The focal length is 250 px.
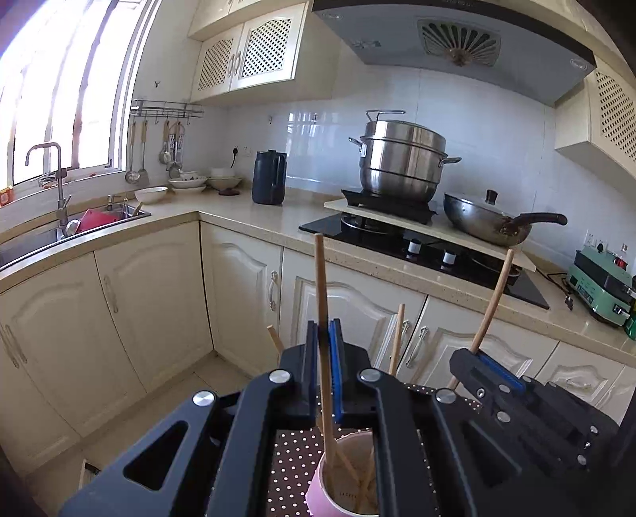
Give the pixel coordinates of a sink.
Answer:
(60, 231)

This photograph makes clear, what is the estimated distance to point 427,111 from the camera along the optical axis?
83.9 centimetres

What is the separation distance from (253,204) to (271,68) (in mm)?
623

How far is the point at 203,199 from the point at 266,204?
0.327 m

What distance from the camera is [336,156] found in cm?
112.6

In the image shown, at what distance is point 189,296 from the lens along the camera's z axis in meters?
0.907

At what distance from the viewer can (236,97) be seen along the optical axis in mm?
1024

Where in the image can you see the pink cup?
(338, 497)

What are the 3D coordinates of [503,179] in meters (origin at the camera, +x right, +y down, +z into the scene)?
(0.774, -0.369, 0.775)

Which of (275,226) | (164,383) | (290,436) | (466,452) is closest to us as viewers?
(466,452)

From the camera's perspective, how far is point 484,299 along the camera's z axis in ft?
1.505

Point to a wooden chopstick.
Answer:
(321, 286)

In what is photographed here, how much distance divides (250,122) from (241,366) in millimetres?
1376

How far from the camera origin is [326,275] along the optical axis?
2.132 feet

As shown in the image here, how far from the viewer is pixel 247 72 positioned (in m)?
0.830

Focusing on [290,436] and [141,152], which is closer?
[290,436]

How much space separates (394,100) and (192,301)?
125.8 cm

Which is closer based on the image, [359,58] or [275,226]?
[275,226]

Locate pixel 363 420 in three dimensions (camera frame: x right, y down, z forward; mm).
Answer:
(14, 49, 66)

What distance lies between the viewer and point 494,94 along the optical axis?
649 mm
